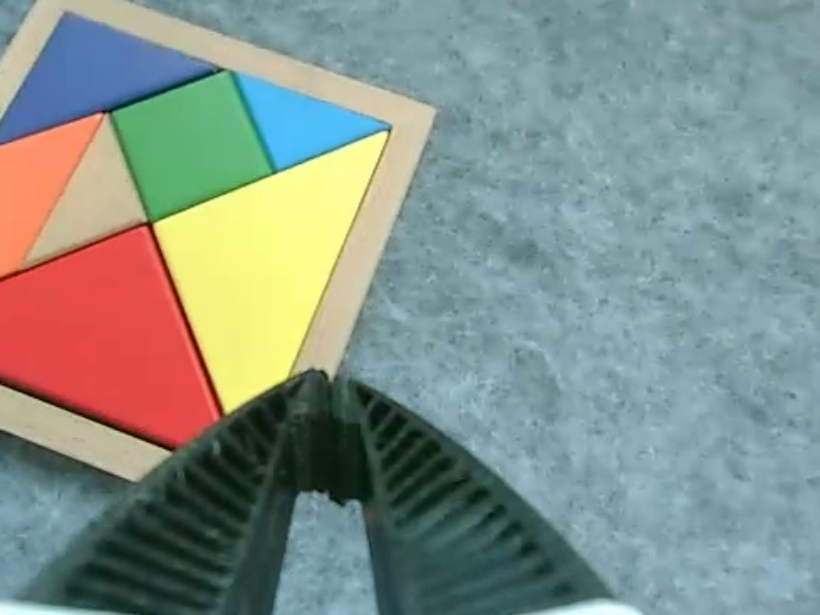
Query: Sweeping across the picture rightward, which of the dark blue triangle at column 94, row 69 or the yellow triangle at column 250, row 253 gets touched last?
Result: the yellow triangle
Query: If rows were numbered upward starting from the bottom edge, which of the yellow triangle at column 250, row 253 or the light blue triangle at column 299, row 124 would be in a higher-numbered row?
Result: the light blue triangle
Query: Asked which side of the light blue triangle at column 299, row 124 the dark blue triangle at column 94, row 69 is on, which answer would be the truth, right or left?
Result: left
